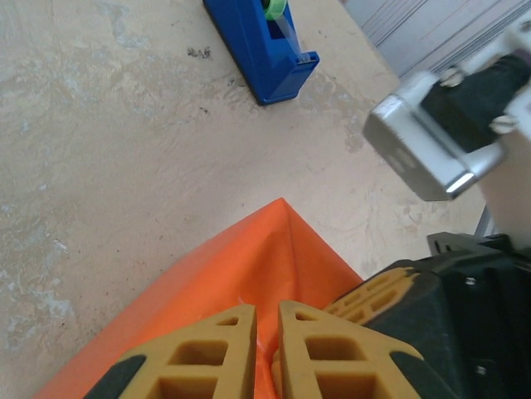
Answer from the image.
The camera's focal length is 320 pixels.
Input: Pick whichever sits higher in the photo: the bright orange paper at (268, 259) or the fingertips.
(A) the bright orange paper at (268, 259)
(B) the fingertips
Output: A
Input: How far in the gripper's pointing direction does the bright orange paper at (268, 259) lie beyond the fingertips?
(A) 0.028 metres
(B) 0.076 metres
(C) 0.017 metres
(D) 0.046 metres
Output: D
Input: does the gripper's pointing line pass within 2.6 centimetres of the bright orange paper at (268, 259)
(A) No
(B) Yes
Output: B
